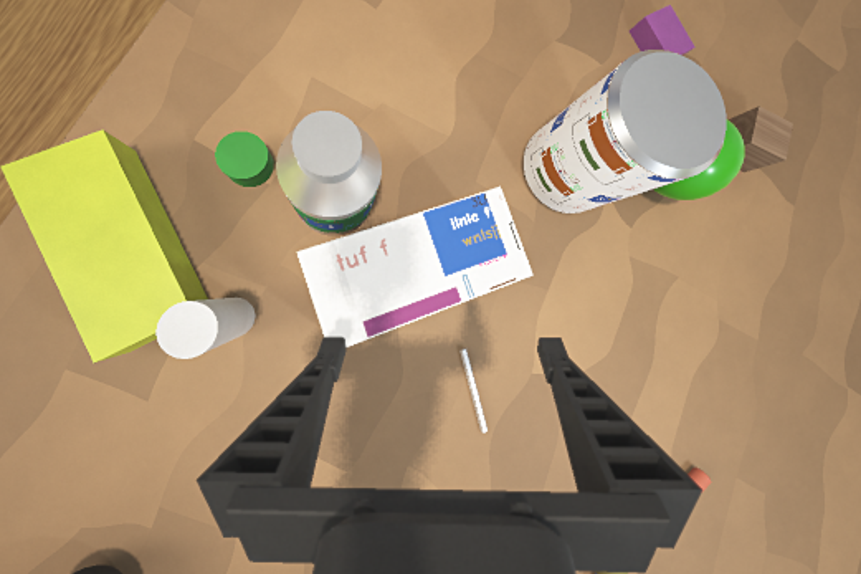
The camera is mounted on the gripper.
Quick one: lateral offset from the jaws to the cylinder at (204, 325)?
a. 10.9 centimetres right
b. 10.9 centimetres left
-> b
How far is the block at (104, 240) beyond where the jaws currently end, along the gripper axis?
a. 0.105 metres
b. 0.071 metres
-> b
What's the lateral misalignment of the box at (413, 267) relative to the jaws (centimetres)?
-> 1.4 centimetres left
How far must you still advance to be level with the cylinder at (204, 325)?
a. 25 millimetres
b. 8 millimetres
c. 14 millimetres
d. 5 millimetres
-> a
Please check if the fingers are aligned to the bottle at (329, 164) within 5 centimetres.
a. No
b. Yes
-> a
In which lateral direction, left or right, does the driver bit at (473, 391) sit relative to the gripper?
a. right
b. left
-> a
